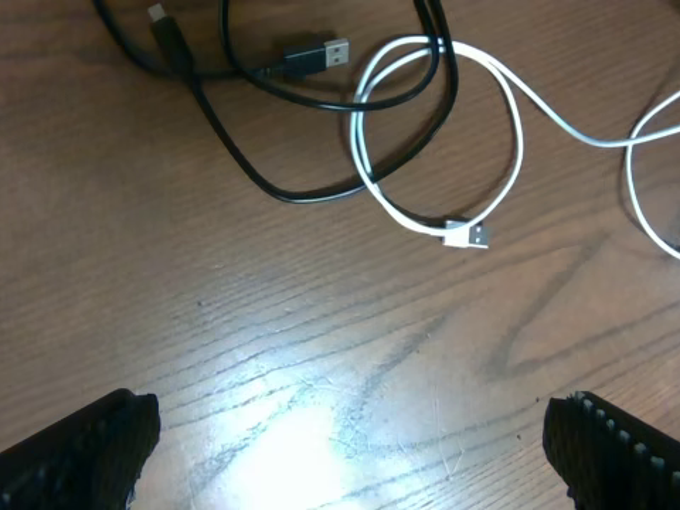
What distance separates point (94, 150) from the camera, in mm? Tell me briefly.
Somewhere near 216 mm.
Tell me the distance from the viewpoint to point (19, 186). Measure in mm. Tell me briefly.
210 mm.
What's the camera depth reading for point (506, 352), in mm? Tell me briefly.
Its depth is about 271 mm.
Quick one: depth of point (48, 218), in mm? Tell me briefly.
Estimated at 214 mm.
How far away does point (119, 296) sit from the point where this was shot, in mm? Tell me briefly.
Its depth is about 223 mm.
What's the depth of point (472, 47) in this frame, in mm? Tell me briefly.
Close to 247 mm.
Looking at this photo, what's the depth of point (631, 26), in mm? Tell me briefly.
Estimated at 271 mm.
